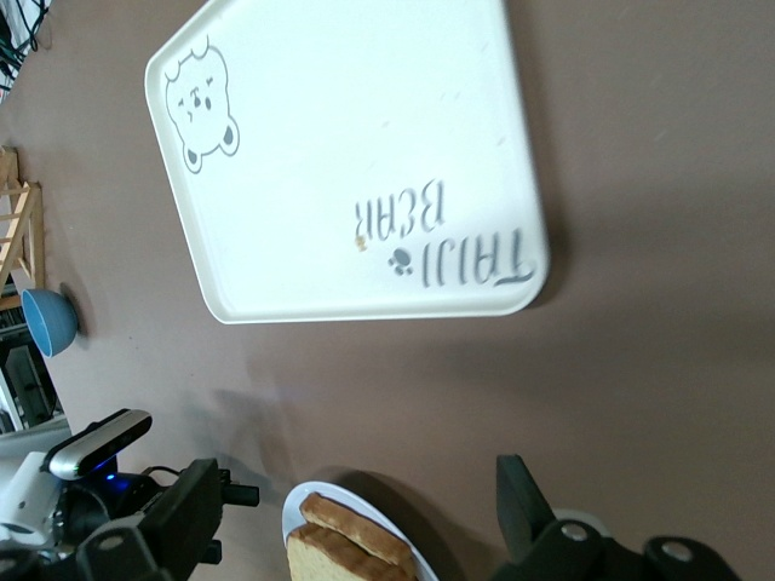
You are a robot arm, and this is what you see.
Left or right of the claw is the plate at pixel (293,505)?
Left
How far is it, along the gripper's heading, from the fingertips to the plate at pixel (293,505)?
Roughly 27.2 centimetres
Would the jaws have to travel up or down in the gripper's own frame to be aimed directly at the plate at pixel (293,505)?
Down
